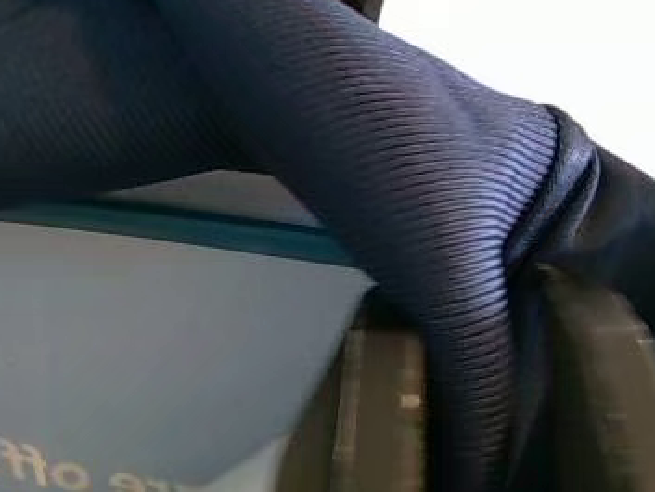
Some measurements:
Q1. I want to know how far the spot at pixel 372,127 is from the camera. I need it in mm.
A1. 82 mm

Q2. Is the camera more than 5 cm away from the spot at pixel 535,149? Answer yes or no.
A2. yes

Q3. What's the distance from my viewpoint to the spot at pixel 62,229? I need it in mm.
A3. 126 mm

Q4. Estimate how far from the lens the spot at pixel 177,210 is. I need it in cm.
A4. 12.4 cm

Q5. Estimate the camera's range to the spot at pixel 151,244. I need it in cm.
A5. 12.5 cm

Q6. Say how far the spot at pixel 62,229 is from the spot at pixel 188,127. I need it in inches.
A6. 1.3 in

